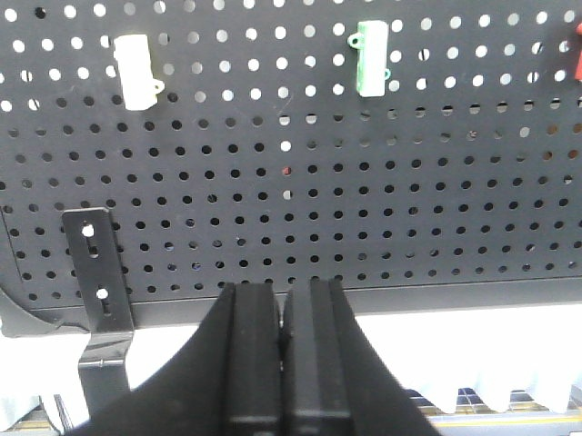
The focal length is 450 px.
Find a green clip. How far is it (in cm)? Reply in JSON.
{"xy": [373, 56], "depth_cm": 23.9}
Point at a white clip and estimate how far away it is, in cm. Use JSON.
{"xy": [137, 72], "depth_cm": 24.0}
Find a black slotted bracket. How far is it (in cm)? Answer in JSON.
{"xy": [95, 264], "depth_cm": 29.5}
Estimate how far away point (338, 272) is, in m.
0.305
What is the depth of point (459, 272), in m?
0.306
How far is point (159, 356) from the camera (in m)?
0.304
